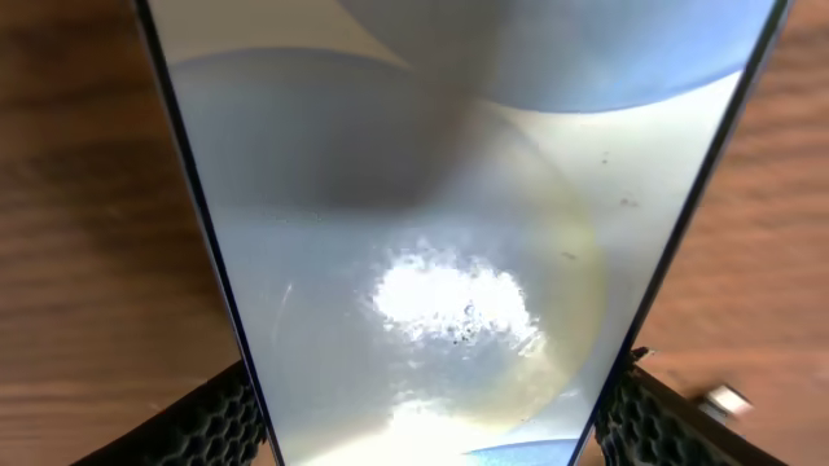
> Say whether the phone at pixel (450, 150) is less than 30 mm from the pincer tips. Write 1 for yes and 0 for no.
0
